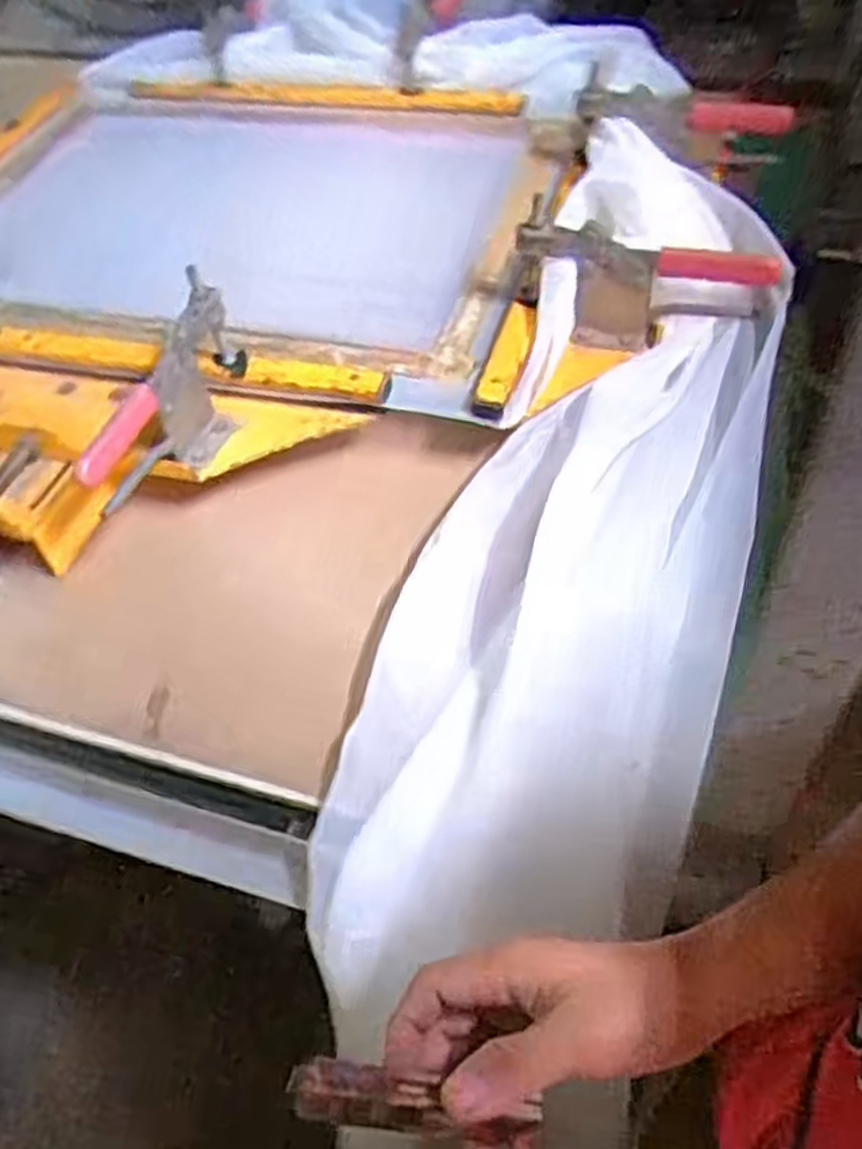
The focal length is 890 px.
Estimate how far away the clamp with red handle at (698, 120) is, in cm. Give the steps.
Edges: (583, 87), (790, 132)
True span ≈ 24.2 cm
Span in pixels = √((790 − 583)² + (132 − 87)²) = 212 px
Distance from the camera = focal length × true span / span in pixels = 890 × 24.2 / 212 = 101.6 cm
